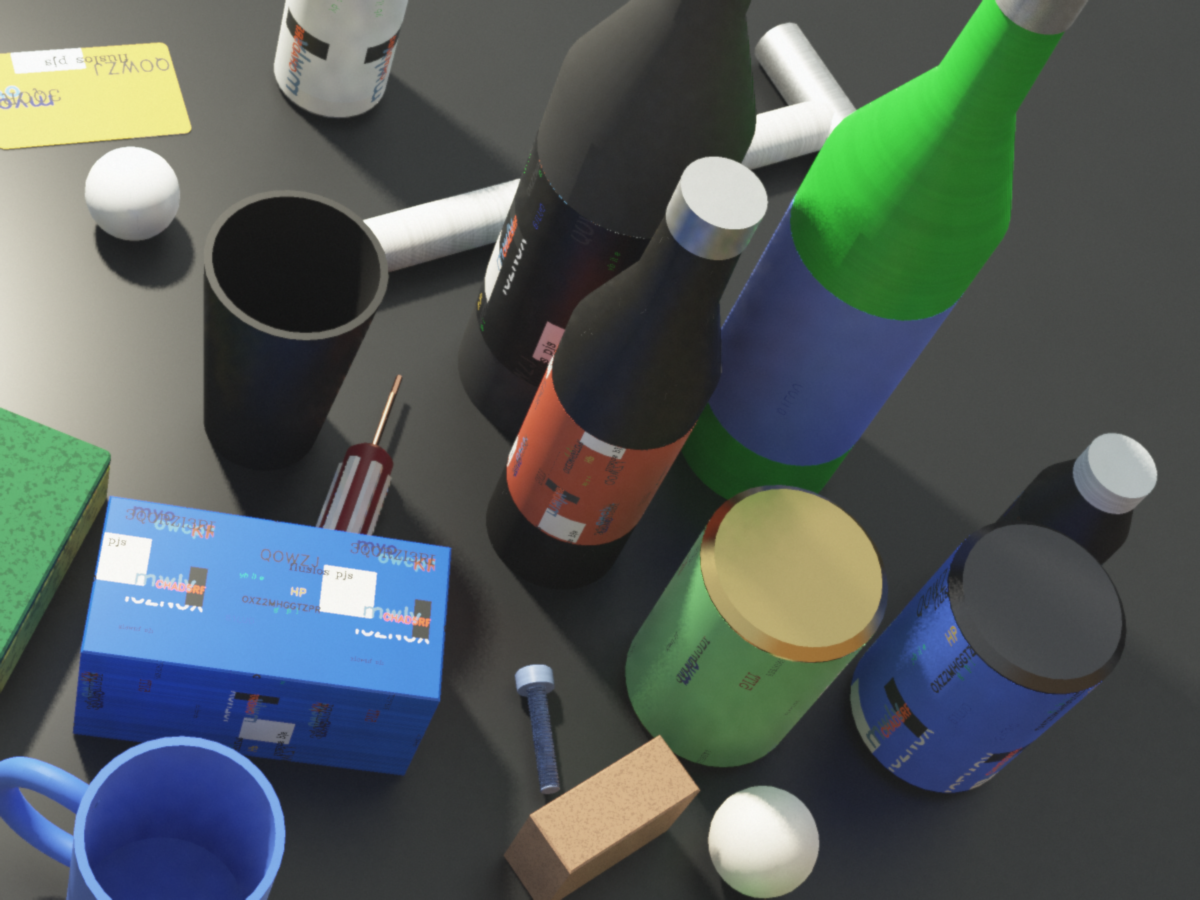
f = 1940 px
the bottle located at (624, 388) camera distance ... 69.3 cm.
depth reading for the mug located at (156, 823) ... 69.7 cm.
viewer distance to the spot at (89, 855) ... 67.6 cm.
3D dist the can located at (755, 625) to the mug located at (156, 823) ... 22.7 cm.
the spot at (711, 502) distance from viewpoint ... 85.6 cm.
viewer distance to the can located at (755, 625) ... 69.9 cm.
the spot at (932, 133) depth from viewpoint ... 68.4 cm.
